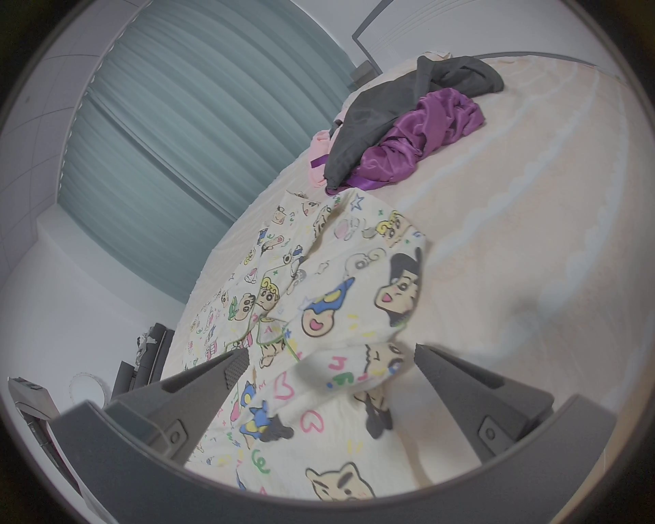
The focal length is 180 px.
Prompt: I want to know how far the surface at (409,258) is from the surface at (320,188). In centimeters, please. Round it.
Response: 31 cm

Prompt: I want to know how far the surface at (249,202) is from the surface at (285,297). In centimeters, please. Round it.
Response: 158 cm

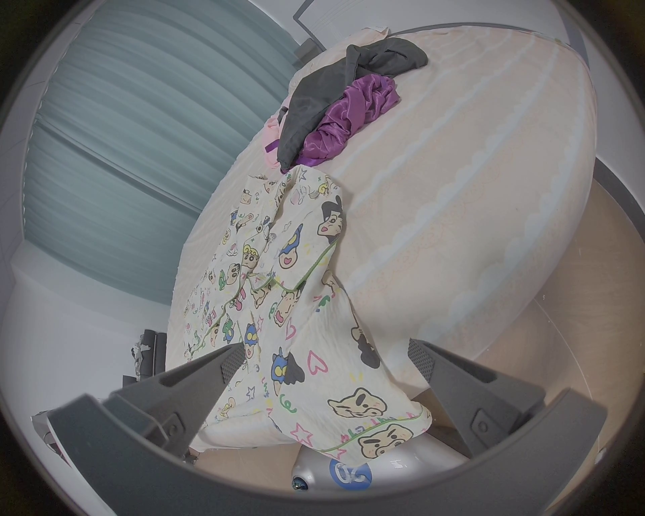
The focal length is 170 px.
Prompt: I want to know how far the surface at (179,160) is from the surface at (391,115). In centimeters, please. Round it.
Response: 170 cm

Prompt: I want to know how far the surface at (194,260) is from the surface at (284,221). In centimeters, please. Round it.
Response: 68 cm

